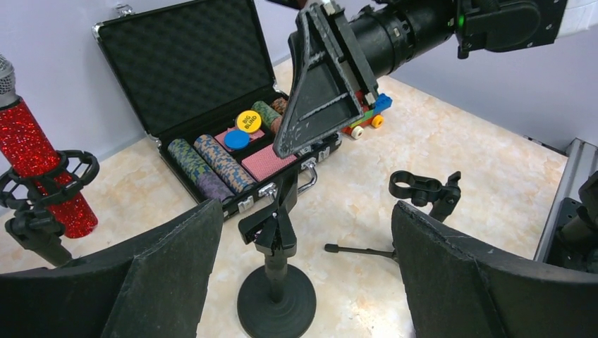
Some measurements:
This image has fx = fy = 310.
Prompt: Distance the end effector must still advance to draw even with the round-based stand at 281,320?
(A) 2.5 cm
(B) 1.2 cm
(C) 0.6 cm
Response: A

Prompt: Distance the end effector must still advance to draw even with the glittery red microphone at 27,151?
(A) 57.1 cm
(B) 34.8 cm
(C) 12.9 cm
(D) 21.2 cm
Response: C

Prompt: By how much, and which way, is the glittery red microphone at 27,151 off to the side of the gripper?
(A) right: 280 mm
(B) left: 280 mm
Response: B

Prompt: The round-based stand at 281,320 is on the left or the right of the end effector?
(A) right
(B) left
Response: B

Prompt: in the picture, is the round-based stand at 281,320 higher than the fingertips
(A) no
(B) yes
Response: A

